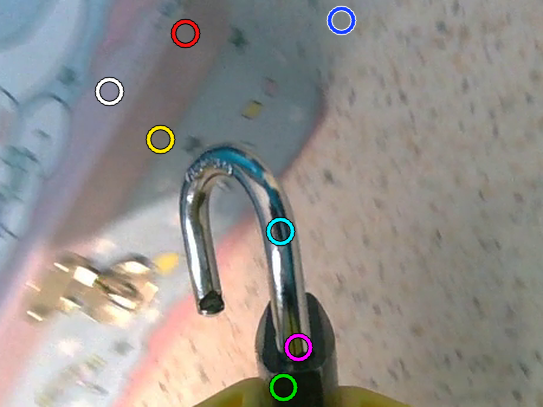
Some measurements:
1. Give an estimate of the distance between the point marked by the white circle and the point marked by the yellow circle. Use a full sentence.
Measured point to point, the point marked by the white circle and the point marked by the yellow circle are 1.7 centimetres apart.
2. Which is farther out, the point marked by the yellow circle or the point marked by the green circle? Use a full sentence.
From the camera's viewpoint, the farther of the point marked by the yellow circle and the point marked by the green circle is the point marked by the yellow circle.
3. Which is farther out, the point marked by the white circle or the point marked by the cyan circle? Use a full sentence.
From the camera's viewpoint, the farther of the point marked by the white circle and the point marked by the cyan circle is the point marked by the white circle.
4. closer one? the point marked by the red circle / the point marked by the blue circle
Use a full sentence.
Looking at the point marked by the red circle and the point marked by the blue circle, the camera sits closer to the point marked by the red circle.
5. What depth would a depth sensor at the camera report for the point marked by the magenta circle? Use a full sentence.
The point marked by the magenta circle is at a depth of 6.5 centimetres.
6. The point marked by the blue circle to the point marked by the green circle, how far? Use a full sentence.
The real-world distance between the point marked by the blue circle and the point marked by the green circle is approximately 13.9 centimetres.
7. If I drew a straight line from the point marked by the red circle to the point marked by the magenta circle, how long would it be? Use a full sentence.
The real-world distance between the point marked by the red circle and the point marked by the magenta circle is approximately 7.5 centimetres.
